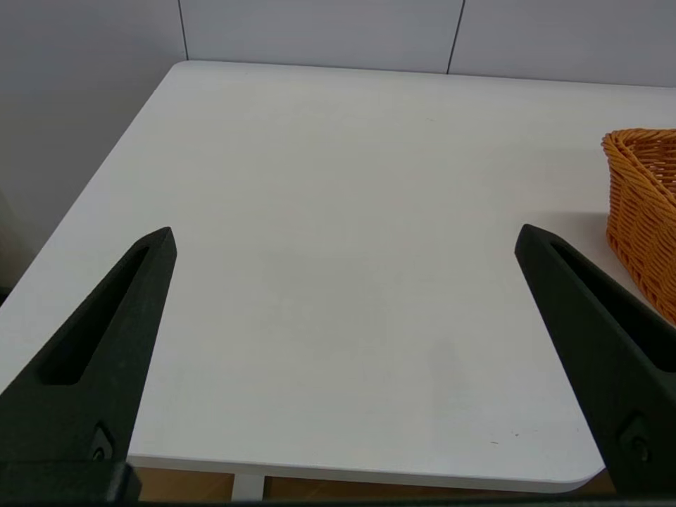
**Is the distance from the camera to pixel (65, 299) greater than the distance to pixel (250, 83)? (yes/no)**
No.

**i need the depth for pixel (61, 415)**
6.5 cm.

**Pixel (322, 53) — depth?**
69.6 cm.

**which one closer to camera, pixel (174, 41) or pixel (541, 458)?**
Pixel (541, 458).

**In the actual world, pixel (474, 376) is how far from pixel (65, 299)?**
31.0 cm.

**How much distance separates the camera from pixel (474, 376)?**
32.0 cm.

